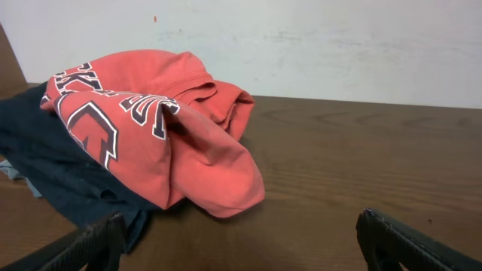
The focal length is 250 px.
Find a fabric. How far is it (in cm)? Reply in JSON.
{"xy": [154, 117], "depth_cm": 19.1}
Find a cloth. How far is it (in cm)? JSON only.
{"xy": [84, 192], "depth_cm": 25.7}
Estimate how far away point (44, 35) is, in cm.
56.1
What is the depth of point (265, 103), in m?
0.582
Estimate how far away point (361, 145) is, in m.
0.450
